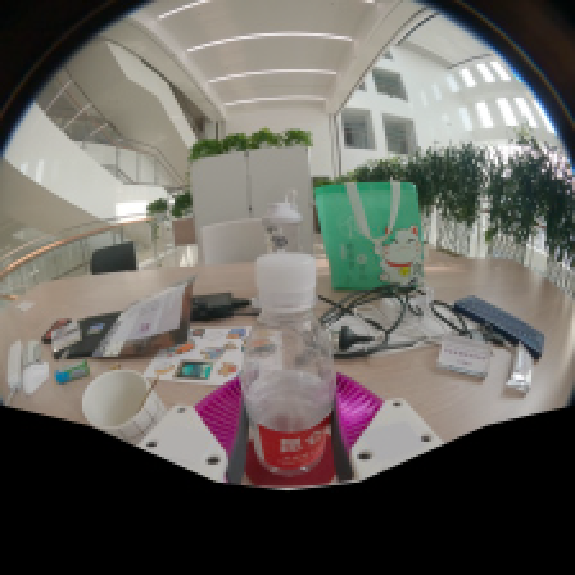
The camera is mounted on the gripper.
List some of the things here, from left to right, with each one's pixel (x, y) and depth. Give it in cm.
- black chair: [116, 257], 117.9 cm
- green plant: [157, 209], 258.3 cm
- green plant: [183, 204], 266.9 cm
- sticker sheet: [206, 355], 31.4 cm
- green plant: [206, 147], 235.5 cm
- black power adapter: [219, 304], 43.0 cm
- green plant: [234, 142], 239.4 cm
- white chair: [242, 240], 91.0 cm
- green plant: [265, 137], 238.7 cm
- green plant: [291, 137], 240.1 cm
- green tote bag: [373, 237], 46.2 cm
- white name card: [463, 355], 24.2 cm
- black cable: [463, 329], 30.0 cm

